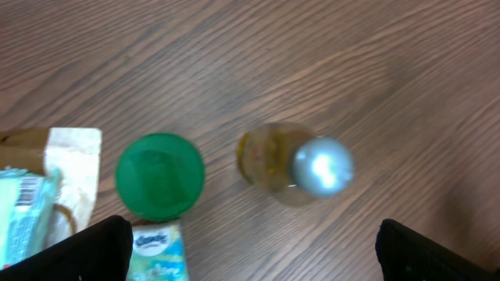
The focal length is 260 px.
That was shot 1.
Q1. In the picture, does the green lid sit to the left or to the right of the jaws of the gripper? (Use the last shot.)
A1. left

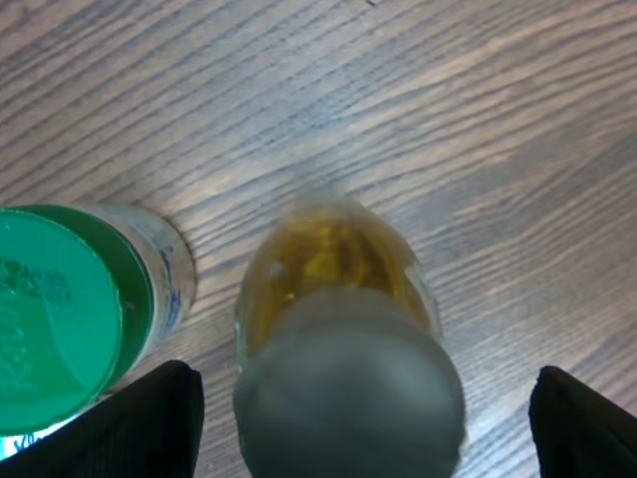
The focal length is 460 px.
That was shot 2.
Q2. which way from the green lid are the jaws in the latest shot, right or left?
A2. right

